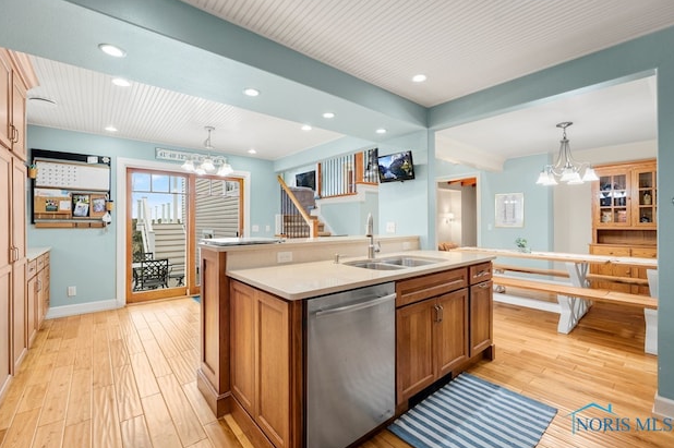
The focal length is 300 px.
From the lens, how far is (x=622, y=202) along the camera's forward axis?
17.1ft

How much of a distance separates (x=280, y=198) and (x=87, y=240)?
3.17 metres

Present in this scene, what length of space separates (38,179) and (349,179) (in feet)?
16.0

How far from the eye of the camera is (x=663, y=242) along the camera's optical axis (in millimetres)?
2033

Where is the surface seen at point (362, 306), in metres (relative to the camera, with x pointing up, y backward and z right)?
(-0.47, -1.73, 0.15)

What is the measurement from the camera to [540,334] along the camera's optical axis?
3512 millimetres

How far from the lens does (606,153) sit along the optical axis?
537 cm

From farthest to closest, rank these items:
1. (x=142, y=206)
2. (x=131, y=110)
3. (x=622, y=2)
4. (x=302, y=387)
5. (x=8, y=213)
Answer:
(x=142, y=206) → (x=131, y=110) → (x=8, y=213) → (x=622, y=2) → (x=302, y=387)

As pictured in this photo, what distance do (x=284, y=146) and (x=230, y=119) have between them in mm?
1405

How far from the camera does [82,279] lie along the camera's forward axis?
4.32 m

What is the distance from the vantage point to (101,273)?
4471 millimetres

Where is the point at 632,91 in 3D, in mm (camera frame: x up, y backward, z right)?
(1314, -2987, 2910)

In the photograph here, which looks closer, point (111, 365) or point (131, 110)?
point (111, 365)

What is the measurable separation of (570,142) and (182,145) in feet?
21.1

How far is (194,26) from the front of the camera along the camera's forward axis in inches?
70.9

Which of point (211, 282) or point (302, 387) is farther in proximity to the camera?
point (211, 282)

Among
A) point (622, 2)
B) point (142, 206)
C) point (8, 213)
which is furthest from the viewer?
point (142, 206)

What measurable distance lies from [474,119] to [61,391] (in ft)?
14.1

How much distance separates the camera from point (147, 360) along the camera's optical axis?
288 centimetres

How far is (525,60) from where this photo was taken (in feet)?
8.02

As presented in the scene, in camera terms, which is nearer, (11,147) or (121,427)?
(121,427)

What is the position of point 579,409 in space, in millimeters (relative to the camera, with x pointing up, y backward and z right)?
(-1291, -2126, 1692)

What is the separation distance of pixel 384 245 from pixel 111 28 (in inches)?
105
